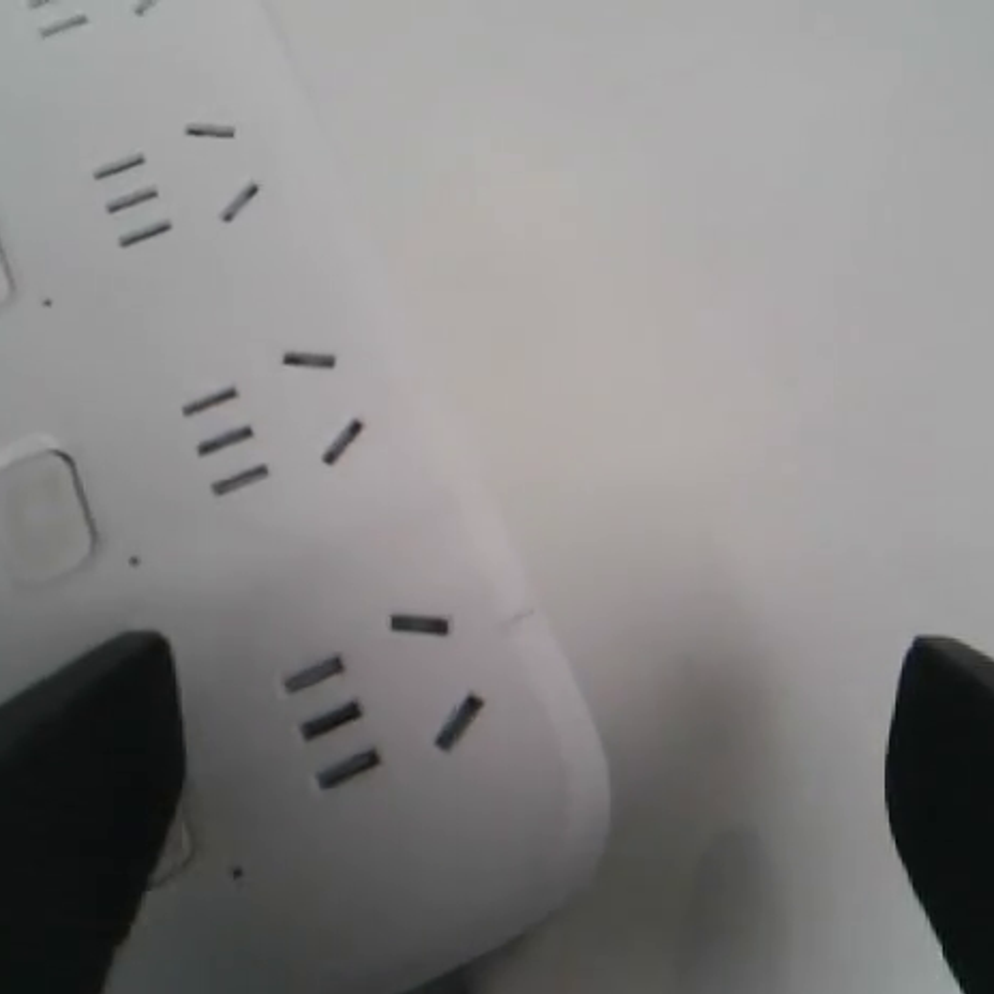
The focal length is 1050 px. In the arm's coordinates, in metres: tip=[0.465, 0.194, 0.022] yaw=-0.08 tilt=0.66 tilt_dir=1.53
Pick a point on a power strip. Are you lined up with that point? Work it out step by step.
Power strip: at (136, 386)
Where the gripper would land, going straight down: (536, 768)
Offset right in the picture ≈ -0.056 m
Offset up in the picture ≈ 0.051 m
Picture right, in the arm's axes = (cos(yaw), sin(yaw)) = (cos(-0.08), sin(-0.08)) = (0.997, -0.080)
Picture up, in the arm's axes = (-sin(yaw), cos(yaw)) = (0.080, 0.997)
Move = offset right × picture right + offset up × picture up = -0.056 × (0.997, -0.080) + 0.051 × (0.080, 0.997) = (-0.052, 0.055) m
New position = tip + move = (0.465, 0.194) + (-0.052, 0.055) = (0.413, 0.249) m
Length of the move = √((-0.052)² + 0.055²) = 0.076 m
Lined up (within 0.02 m)? 0.076 ≥ 0.02, so no
